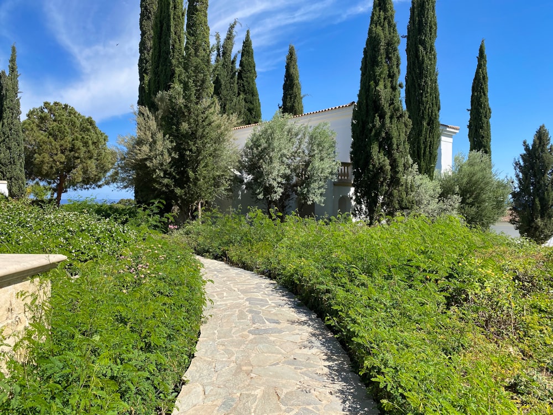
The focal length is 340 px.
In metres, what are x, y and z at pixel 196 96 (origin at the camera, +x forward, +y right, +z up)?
(13.36, -3.17, 4.38)

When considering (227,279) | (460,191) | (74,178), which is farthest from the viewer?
(74,178)

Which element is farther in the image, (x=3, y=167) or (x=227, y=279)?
(x=3, y=167)

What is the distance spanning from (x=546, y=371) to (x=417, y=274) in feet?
5.49

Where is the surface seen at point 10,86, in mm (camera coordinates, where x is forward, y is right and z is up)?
(22484, -17594, 8001)

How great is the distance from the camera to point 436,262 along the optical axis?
203 inches

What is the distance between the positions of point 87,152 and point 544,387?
27895mm

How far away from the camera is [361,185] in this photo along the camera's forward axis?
14.7m

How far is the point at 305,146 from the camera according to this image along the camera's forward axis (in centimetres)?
1614

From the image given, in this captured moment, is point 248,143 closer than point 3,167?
Yes

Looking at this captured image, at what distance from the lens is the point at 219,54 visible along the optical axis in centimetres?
2434

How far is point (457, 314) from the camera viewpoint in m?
4.61

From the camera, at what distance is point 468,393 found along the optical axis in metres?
2.52

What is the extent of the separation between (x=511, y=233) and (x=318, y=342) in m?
24.6

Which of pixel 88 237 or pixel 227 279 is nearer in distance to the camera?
pixel 88 237

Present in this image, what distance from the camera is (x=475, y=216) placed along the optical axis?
1631 centimetres

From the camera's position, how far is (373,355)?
10.7 feet

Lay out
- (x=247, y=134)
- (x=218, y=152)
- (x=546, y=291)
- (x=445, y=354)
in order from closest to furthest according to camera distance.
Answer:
1. (x=445, y=354)
2. (x=546, y=291)
3. (x=218, y=152)
4. (x=247, y=134)

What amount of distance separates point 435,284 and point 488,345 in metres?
1.38

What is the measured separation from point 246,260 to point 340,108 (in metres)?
12.3

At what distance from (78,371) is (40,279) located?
1.04 metres

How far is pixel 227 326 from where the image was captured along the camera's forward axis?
187 inches

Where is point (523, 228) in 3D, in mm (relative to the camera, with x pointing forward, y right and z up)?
(19438, 14165, -1219)
